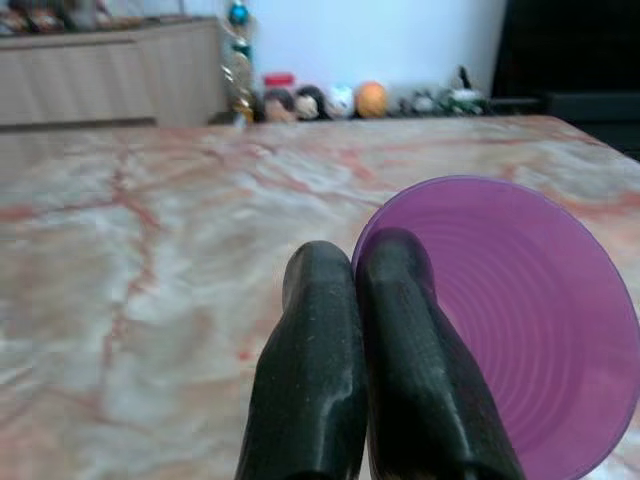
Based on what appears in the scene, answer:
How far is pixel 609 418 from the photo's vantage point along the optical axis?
9.6cm

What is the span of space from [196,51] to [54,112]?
0.385 m

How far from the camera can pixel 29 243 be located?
1.373 ft

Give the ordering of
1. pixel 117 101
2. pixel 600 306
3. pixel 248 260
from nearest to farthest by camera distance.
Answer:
pixel 600 306, pixel 248 260, pixel 117 101

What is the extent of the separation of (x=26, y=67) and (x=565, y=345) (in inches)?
41.54

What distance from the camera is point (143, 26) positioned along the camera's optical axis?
87.7cm

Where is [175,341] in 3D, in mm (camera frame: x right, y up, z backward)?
(-104, -71, -288)

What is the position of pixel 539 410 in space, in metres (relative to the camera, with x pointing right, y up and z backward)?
(0.060, -0.047, -0.112)

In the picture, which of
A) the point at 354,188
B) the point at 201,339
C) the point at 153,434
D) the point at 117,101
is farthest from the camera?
the point at 117,101

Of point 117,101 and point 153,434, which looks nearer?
point 153,434

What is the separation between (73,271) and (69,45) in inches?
26.38

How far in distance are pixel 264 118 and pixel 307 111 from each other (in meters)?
0.140

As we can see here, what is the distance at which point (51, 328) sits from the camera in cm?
30.6

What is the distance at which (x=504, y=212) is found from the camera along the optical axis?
0.397 feet

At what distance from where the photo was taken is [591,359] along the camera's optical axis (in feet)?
0.353

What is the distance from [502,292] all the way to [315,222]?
1.004ft

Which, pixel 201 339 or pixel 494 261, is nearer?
pixel 494 261

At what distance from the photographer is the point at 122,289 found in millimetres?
342

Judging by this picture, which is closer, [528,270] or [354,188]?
[528,270]

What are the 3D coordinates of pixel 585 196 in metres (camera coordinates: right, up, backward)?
(0.294, 0.050, -0.454)

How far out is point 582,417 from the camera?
0.332 feet

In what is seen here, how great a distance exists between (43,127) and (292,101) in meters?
0.683

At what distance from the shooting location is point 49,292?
0.345 meters
